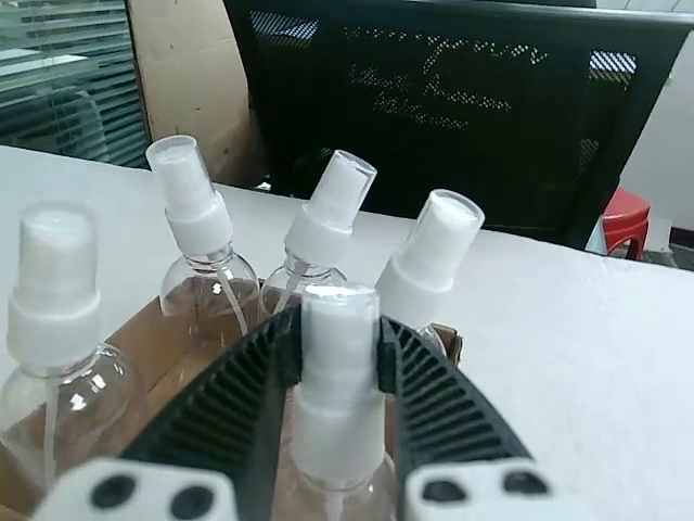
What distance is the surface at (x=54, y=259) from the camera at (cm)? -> The depth is 13.0cm.
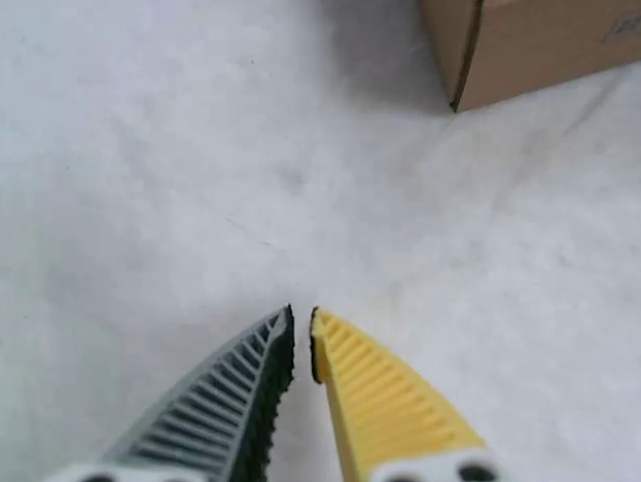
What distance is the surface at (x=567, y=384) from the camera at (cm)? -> The depth is 13.7cm.
